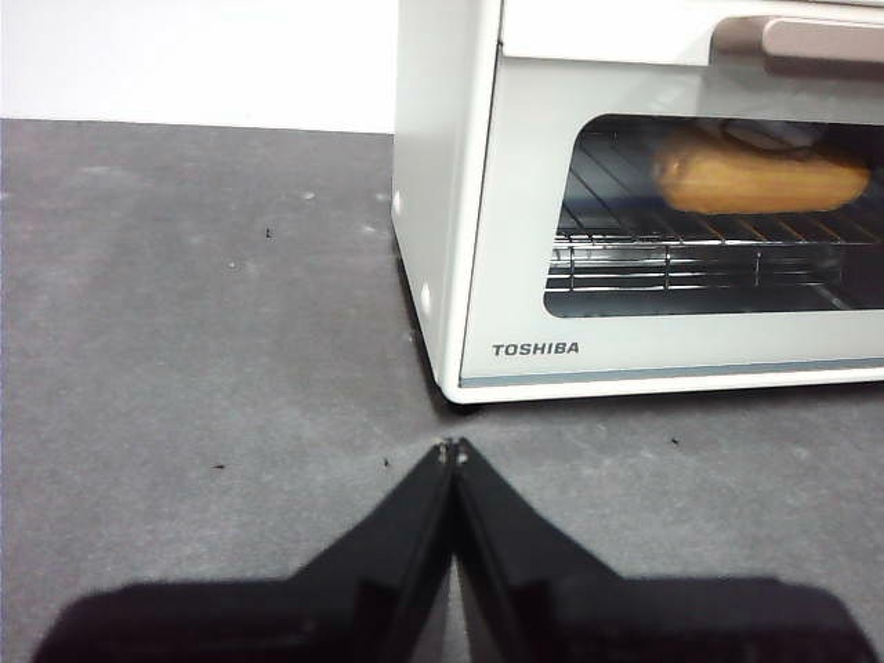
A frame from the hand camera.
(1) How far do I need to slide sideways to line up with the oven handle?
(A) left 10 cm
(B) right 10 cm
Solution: B
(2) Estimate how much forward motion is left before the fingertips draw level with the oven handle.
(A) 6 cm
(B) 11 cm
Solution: B
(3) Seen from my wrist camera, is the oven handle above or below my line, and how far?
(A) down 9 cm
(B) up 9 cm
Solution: B
